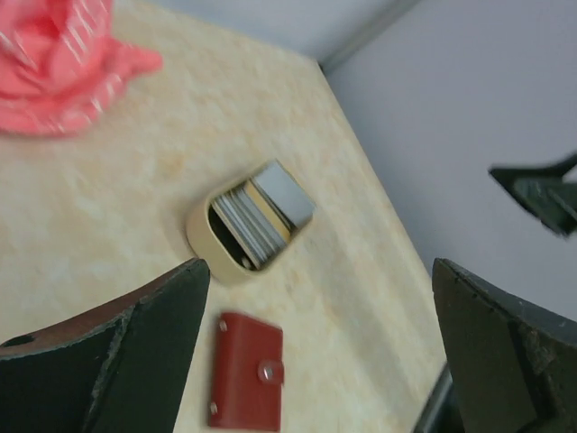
### What's the range from the camera to point (x=44, y=156)?
Approximately 345 mm

### Quick one: depth of point (x=340, y=171)?
Approximately 741 mm

### camera to point (x=50, y=415) distance pls
Approximately 66 mm

